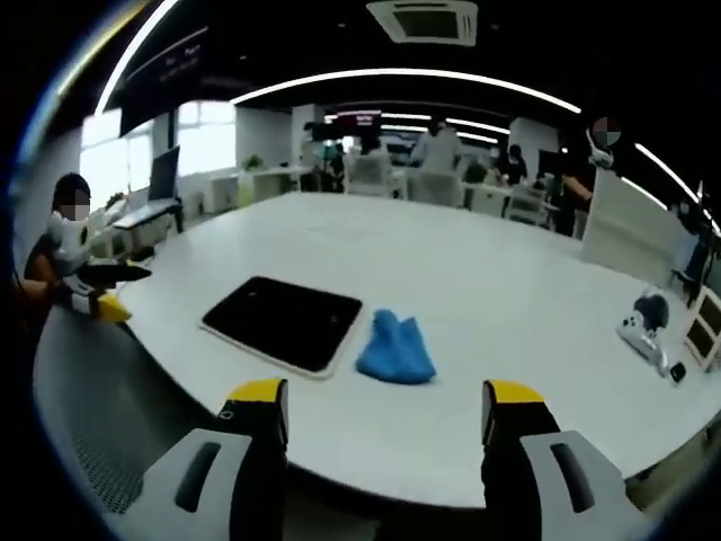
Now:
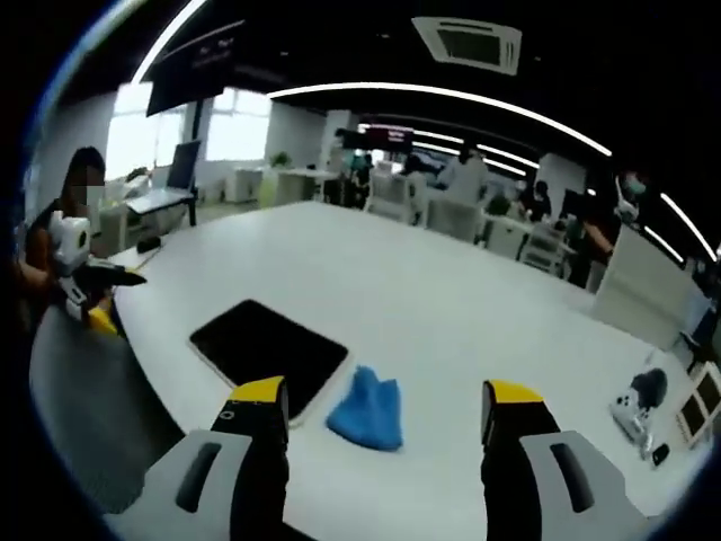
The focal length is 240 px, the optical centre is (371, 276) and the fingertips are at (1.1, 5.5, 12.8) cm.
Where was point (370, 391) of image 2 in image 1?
[392, 330]
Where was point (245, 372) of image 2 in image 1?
[264, 339]
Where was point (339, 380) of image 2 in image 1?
[359, 328]
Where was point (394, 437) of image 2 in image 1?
[426, 370]
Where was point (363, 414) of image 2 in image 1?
[390, 352]
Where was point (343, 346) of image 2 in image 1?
[356, 300]
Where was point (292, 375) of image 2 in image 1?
[311, 334]
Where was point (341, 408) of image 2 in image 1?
[369, 349]
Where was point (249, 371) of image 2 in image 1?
[268, 337]
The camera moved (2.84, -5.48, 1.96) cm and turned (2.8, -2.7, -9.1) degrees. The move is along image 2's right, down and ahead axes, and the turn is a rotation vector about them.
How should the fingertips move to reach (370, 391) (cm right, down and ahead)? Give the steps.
Match in image 1: (392, 330)
Lens distortion: too large to triangulate
Depth ~ 26.3 cm
Right of the camera ~ -0.2 cm
Down from the camera ~ 13.7 cm
Offset = (right, down, depth) - fingertips = (-0.2, 13.7, 26.3) - (1.1, 5.5, 12.8) = (-1.3, 8.2, 13.5) cm
Between the fingers? no
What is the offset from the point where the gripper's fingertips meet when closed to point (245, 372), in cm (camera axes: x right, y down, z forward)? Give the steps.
Match in image 1: (264, 339)
Lens distortion: too large to triangulate
Depth ~ 26.7 cm
Right of the camera ~ -16.9 cm
Down from the camera ~ 12.7 cm
Offset = (right, down, depth) - fingertips = (-16.9, 12.7, 26.7) - (1.1, 5.5, 12.8) = (-18.0, 7.2, 13.9) cm
Between the fingers? no
